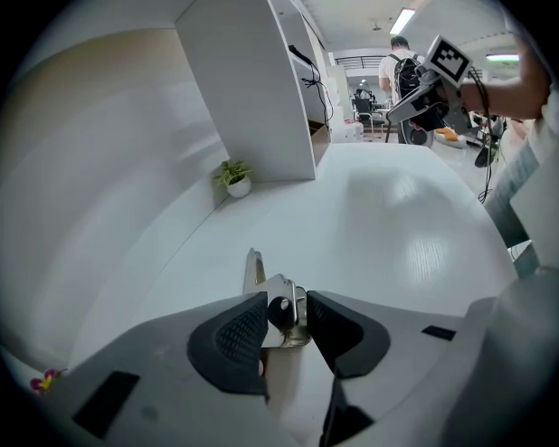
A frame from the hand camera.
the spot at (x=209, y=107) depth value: 24.6cm
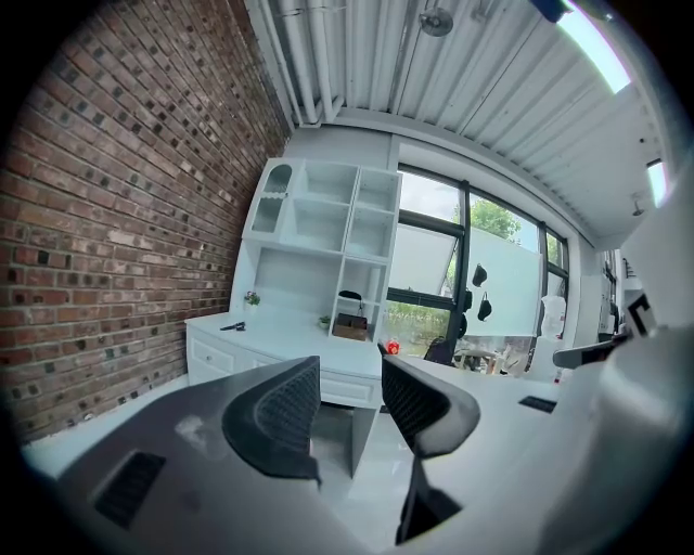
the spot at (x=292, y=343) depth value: 73.0cm
